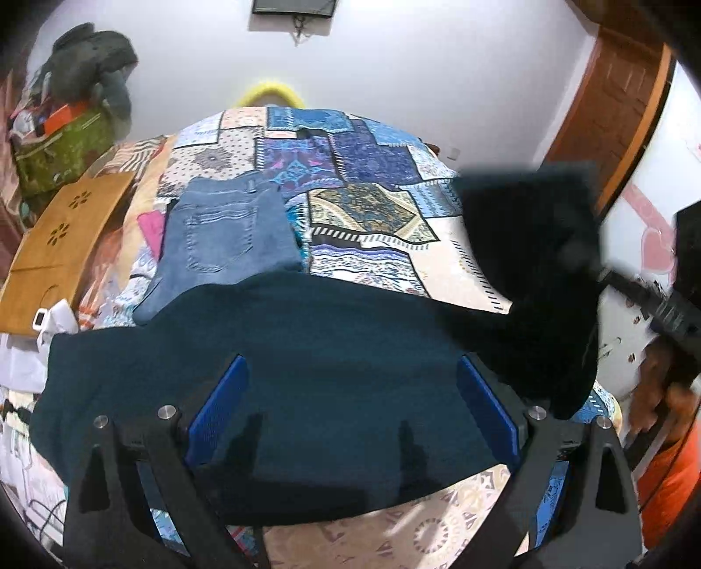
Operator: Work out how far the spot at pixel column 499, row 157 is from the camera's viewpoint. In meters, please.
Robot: Approx. 1.785 m.
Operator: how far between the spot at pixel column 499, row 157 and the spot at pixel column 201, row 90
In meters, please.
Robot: Approx. 2.163 m.
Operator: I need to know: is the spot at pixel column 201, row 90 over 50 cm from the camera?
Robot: Yep.
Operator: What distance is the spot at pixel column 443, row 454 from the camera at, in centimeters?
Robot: Approx. 15.9 cm.
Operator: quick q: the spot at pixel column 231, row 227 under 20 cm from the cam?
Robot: Nope.
